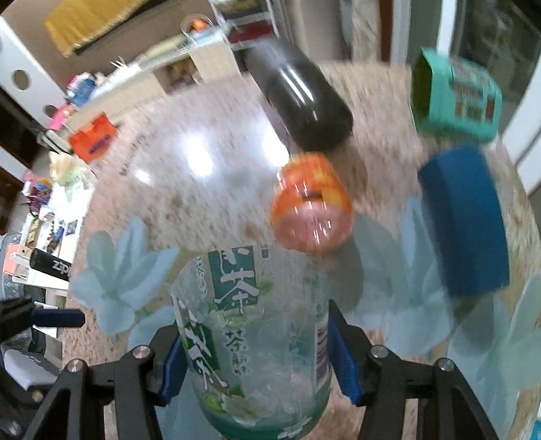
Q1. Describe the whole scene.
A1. A black gripper holds a clear container with green printing and a green lower part above a speckled surface decorated with pale blue flower shapes. Behind it on the surface are a black cylindrical object, an orange-topped clear item, a dark blue object and a green object. Assorted small items are cluttered along the left side.

Q2. depth of the point at <317, 210>
(Unit: cm) Digits only.
A2. 17.1

Q3. Identify the one closer to the camera: the table near <180, 179> or the point at <430, 278>.
A3. point at <430, 278>

Q4. Is it the point at <355, 398> or the point at <212, 164> that's farther from the camera?
A4. point at <212, 164>

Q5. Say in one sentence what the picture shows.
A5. A black gripper grasps a clear and green container over a flower-patterned surface with several colourful objects on it.

